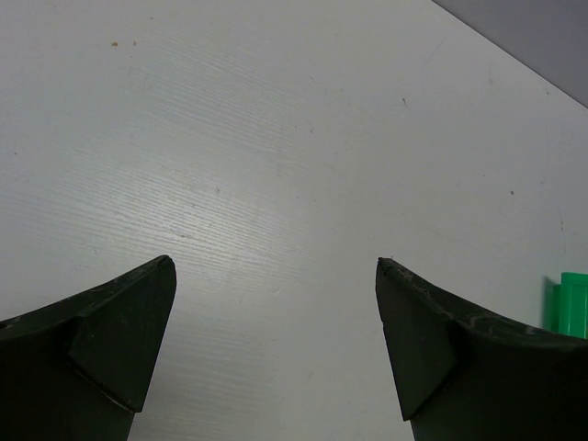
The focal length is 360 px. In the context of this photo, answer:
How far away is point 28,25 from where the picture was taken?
284mm

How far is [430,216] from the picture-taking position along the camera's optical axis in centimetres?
42.3

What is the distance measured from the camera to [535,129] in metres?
0.534

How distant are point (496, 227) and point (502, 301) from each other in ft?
0.312

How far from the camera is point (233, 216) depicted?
0.328m

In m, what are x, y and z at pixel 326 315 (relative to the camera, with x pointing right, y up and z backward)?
(0.038, -0.089, -0.350)

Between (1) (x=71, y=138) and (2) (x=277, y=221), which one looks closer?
(1) (x=71, y=138)

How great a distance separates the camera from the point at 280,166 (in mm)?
355

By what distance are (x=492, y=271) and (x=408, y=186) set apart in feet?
0.532

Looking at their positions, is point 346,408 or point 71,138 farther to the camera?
point 346,408

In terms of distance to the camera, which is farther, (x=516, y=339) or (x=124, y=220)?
(x=124, y=220)

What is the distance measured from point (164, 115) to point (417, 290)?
11.13 inches

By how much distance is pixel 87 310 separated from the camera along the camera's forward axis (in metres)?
0.088

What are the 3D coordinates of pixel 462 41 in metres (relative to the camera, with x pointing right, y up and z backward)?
(0.244, 0.253, -0.495)

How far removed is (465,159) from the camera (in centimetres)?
46.2

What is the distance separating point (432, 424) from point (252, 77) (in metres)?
0.338

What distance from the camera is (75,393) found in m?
0.081
